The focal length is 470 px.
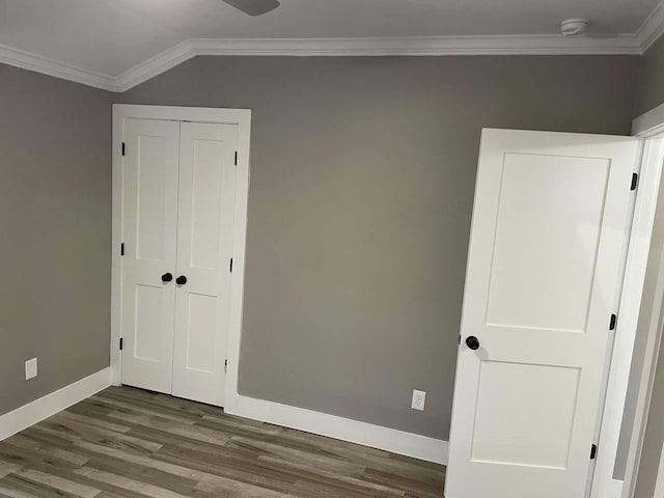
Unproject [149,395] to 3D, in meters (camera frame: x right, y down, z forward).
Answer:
(-1.37, 1.11, 3.52)

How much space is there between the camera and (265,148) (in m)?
3.07

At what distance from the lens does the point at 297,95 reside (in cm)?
296

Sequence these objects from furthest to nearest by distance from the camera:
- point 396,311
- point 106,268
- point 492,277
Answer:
point 106,268 > point 396,311 > point 492,277

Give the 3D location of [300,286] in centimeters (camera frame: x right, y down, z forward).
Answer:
(-21, 25, 309)

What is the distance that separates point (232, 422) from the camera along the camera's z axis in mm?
3232

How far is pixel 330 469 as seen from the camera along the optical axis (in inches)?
109

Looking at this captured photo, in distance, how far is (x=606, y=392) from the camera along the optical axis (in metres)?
2.45

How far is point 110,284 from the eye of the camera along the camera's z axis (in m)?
3.54

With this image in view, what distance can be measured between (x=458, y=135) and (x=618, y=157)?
82 cm

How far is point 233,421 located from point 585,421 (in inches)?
85.8

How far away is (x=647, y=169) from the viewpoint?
2293 millimetres

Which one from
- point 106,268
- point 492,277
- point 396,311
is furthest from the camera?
point 106,268

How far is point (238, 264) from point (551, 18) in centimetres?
229

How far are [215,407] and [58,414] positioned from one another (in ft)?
3.38

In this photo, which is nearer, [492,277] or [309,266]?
[492,277]

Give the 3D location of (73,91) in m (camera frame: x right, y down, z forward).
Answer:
(-1.70, -1.03, 3.06)

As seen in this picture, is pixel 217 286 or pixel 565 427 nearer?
pixel 565 427

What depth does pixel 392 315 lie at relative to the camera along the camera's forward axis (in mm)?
2918

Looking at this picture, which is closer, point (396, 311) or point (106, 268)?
point (396, 311)

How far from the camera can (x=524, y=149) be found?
2311 millimetres

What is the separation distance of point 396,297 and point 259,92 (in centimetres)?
158

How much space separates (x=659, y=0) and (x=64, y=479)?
12.0 feet
